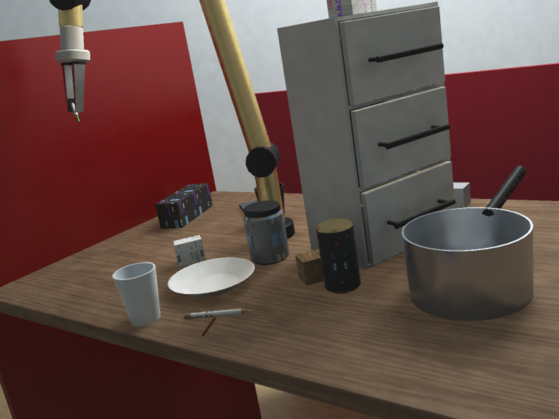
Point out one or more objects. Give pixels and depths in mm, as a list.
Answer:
- cup (139, 292): 1015 mm
- block (309, 267): 1085 mm
- can (338, 255): 1011 mm
- box (189, 251): 1295 mm

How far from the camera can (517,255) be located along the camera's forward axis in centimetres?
85.2

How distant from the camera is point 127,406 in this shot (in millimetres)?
1680

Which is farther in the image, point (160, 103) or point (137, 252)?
point (160, 103)

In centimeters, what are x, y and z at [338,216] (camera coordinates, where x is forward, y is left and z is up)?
(114.3, -11.6, -1.4)

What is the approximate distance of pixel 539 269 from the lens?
100.0 cm

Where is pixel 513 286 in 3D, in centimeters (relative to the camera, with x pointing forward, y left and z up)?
(86.3, -34.8, -11.5)

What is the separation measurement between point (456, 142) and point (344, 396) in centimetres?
108.1

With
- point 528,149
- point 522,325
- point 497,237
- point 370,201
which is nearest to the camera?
point 522,325

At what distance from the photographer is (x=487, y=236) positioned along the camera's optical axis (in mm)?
1014

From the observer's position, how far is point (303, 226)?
1.43 metres

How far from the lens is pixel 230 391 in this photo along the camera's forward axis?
2.05m

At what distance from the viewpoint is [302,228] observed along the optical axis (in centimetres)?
142.0

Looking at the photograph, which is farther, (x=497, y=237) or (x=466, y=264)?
(x=497, y=237)

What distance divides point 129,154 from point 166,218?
221 mm

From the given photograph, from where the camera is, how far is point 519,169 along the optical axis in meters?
1.10

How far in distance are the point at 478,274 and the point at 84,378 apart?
113.8cm

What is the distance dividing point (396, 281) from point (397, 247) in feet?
0.36
